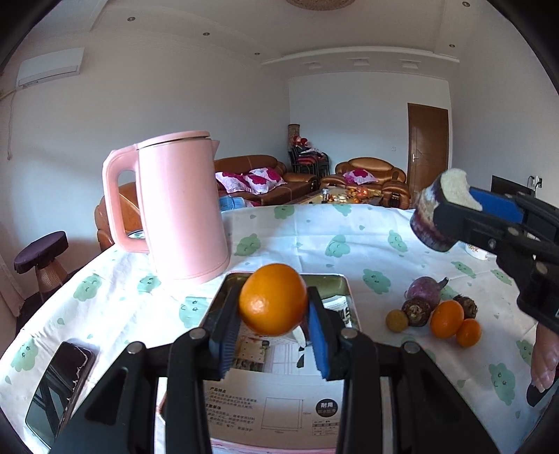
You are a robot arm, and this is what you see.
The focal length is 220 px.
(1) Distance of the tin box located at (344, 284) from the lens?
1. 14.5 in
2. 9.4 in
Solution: 2.
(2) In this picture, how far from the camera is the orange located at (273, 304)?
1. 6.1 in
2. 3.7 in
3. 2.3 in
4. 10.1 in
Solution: 2.
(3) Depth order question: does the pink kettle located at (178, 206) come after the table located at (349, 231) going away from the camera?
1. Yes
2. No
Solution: 2.
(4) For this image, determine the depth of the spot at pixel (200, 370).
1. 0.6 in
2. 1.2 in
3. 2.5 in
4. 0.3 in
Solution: 3.
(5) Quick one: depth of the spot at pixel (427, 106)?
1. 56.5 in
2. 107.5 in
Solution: 2.
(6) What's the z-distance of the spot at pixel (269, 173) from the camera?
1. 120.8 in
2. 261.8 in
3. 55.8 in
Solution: 1.
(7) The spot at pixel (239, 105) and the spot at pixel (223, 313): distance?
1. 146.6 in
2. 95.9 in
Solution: 1.
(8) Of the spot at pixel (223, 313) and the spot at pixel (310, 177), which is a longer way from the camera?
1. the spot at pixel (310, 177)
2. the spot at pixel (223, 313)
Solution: 1.
